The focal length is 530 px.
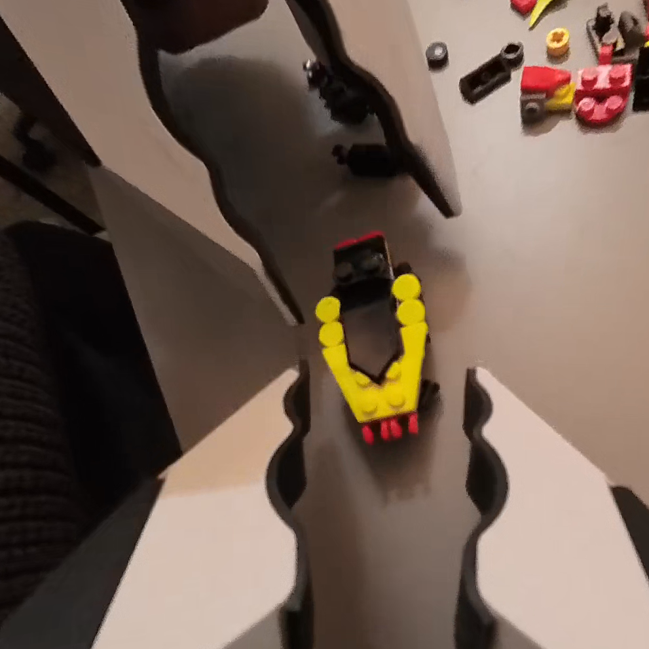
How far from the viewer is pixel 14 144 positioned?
5.202 feet

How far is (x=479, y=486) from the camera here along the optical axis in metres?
0.102

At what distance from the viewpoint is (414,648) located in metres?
0.130

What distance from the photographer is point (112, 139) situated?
14.4 centimetres

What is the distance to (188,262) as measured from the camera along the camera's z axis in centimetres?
21.8

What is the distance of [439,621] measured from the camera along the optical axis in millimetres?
130

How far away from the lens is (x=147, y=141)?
0.476 feet

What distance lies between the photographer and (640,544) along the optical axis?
0.069m

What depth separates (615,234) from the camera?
155 millimetres
